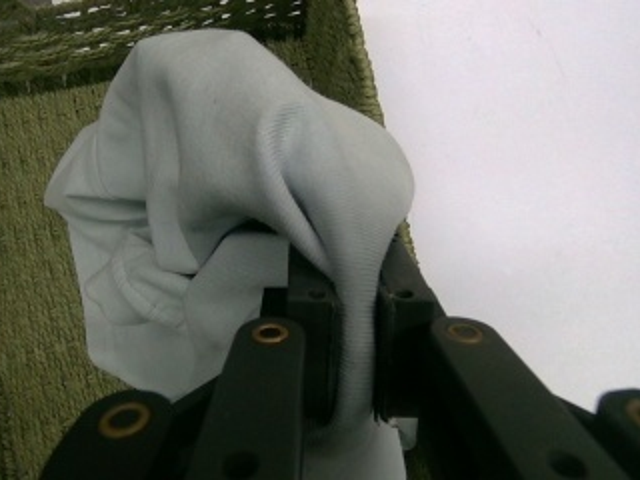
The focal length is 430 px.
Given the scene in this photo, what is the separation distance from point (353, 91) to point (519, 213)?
181 mm

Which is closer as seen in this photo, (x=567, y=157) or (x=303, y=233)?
(x=303, y=233)

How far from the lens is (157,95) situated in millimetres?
125

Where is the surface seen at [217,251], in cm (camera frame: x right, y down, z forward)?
(-3.0, 0.3, 12.4)

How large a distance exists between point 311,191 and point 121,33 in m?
0.24

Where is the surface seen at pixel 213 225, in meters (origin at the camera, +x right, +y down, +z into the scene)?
(-0.029, -0.004, 0.115)

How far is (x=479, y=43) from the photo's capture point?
0.33 metres

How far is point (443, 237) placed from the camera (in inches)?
12.51

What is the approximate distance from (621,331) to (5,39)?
452mm

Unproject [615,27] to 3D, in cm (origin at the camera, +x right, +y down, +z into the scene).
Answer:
(23.0, -16.7, 34.9)

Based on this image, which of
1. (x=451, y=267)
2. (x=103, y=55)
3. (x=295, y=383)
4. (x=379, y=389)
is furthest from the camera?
(x=451, y=267)

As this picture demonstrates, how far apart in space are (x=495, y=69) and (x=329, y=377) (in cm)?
32.2

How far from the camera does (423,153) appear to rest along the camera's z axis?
32.1 cm

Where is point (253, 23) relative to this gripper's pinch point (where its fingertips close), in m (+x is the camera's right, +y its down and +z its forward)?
(-0.049, -0.150, 0.170)

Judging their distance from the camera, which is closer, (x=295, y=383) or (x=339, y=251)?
(x=295, y=383)

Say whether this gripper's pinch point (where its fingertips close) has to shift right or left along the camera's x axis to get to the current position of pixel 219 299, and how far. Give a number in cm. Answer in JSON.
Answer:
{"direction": "left", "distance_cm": 3.5}

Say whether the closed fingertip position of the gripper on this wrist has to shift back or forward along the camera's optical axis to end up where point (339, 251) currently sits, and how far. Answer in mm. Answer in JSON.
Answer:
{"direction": "back", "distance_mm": 24}

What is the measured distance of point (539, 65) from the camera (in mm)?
339

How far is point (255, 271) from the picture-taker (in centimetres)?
11.3

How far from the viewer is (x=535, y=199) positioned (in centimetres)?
32.9

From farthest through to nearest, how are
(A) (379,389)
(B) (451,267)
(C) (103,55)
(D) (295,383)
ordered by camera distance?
1. (B) (451,267)
2. (C) (103,55)
3. (A) (379,389)
4. (D) (295,383)

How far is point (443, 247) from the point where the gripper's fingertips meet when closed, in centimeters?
22.1

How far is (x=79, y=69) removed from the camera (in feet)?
0.90

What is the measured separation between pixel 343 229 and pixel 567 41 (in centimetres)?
35.0

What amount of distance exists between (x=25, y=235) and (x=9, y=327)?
0.06 m

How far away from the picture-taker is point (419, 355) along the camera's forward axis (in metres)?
0.08

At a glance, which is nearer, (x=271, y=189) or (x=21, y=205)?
(x=271, y=189)
